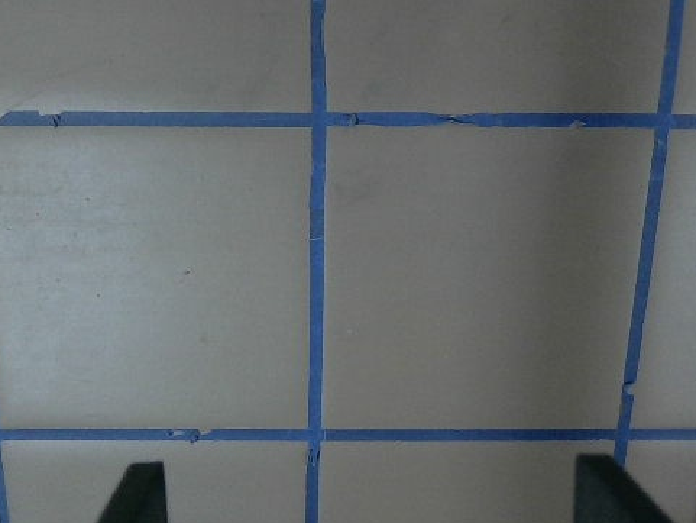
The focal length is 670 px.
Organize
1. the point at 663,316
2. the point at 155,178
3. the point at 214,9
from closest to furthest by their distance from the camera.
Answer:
1. the point at 214,9
2. the point at 155,178
3. the point at 663,316

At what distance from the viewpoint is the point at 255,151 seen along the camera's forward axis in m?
0.463

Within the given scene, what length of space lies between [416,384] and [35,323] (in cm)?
28.8

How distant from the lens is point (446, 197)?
0.481 metres

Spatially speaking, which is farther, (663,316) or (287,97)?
(663,316)

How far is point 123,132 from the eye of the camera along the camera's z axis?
454 millimetres

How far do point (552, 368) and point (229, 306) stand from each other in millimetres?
248

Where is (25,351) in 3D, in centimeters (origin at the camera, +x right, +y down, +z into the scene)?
(-24.1, 6.7, 49.5)

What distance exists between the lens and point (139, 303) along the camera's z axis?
1.606ft

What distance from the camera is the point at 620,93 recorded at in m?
0.467

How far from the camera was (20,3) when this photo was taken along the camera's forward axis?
0.427 m

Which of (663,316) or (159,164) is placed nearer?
(159,164)

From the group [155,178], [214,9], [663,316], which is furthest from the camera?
[663,316]

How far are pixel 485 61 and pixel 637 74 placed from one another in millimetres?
105

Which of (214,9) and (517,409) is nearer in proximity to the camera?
(214,9)

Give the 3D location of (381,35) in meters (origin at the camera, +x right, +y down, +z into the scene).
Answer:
(0.022, -0.151, 0.447)

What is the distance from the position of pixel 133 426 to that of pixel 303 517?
0.153 metres

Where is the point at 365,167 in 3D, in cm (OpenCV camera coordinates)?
(1.2, -6.6, 47.1)

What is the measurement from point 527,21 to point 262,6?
17.7cm

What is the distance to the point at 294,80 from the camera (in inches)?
17.78

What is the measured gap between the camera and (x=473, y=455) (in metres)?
0.540

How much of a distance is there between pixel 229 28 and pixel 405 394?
297 millimetres

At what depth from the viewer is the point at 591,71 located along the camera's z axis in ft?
1.515
